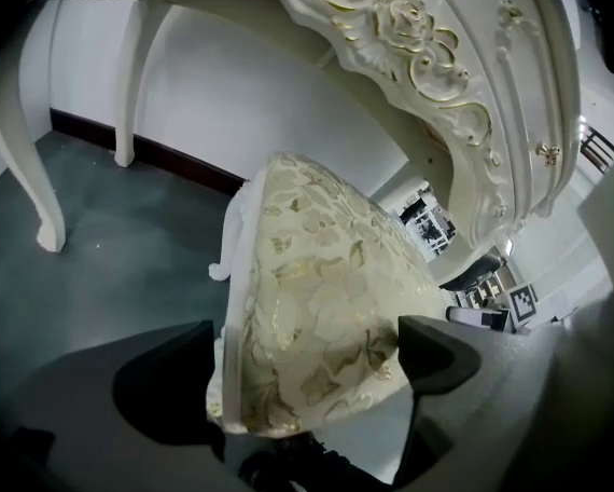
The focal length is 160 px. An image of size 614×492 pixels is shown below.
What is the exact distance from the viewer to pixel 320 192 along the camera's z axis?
12.6 centimetres

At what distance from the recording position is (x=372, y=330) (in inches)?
3.72

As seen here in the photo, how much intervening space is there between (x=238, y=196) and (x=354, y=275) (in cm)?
18.8

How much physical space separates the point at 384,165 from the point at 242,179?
52.9 centimetres

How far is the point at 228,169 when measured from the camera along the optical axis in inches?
20.10

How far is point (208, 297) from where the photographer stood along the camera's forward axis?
14.35 inches

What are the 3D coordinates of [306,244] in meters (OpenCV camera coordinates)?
(0.000, -0.001, 0.099)

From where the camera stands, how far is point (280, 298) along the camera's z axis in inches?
3.09

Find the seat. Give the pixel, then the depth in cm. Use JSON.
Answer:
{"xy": [311, 296], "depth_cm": 8.6}

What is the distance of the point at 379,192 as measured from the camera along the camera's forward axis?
585mm

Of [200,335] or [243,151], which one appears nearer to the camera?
[200,335]

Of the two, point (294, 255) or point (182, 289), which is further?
point (182, 289)

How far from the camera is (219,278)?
384 millimetres

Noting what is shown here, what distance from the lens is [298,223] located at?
104 mm

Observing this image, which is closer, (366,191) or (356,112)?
(356,112)

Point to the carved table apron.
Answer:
(419,48)

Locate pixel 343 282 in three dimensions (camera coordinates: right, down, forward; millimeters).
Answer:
(22, 23, 99)

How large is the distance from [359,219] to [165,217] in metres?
0.536

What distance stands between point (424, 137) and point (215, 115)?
0.606m
